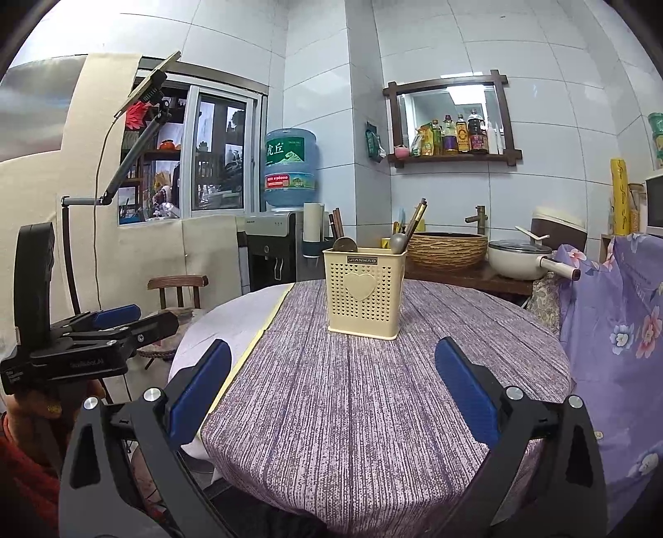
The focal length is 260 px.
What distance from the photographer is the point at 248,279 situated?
4.240 feet

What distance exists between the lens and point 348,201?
1185 mm

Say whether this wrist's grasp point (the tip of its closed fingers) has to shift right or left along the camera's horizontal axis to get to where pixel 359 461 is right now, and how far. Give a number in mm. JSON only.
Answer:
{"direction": "right", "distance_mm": 24}

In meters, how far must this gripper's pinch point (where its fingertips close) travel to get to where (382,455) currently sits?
0.160

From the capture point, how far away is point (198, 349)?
384mm

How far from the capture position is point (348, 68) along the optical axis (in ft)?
3.375

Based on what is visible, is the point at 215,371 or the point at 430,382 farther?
the point at 430,382

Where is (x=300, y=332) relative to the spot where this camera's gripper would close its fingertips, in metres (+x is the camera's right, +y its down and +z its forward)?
(-0.062, 0.088, 0.341)

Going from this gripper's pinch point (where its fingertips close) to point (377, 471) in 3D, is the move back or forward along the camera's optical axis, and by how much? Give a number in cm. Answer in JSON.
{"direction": "forward", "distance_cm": 4.1}

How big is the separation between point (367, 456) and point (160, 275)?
3.454ft

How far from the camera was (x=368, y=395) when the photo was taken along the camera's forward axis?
0.285 metres

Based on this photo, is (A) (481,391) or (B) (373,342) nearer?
(A) (481,391)

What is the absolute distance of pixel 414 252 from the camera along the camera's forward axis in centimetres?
103.4

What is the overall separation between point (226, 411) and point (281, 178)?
1.030 m

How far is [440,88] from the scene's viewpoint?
43.50 inches

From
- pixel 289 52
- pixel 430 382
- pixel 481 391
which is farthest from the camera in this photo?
pixel 289 52

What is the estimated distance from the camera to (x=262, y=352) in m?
0.392

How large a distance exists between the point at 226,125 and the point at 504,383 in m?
1.522

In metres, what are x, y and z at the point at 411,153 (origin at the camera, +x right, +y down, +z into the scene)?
(0.429, -0.617, 1.242)

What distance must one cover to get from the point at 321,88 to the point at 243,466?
1519mm

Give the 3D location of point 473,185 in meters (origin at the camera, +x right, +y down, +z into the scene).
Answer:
(0.749, -0.437, 1.159)

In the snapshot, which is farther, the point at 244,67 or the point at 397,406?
the point at 244,67

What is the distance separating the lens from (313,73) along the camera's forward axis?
3.793 ft

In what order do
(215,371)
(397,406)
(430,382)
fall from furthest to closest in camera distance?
1. (430,382)
2. (397,406)
3. (215,371)

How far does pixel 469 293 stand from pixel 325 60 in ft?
4.567

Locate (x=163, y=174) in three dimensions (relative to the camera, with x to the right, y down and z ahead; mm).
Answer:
(-845, -464, 1012)

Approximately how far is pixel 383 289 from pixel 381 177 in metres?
1.093
